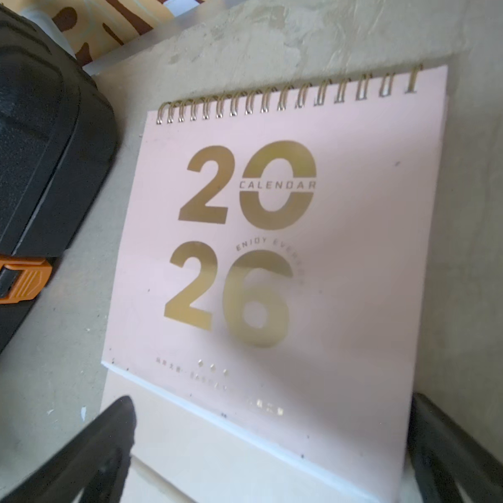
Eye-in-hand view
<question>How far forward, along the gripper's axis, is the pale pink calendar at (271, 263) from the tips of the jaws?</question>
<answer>About 5 cm</answer>
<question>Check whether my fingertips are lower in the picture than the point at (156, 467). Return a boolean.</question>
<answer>False</answer>
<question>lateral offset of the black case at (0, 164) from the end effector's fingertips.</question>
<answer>15 cm left</answer>
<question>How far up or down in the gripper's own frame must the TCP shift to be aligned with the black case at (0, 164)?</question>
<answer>6 cm up</answer>
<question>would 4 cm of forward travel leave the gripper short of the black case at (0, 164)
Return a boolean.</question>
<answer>True</answer>
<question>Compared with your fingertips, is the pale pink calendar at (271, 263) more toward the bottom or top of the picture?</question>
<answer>Top</answer>
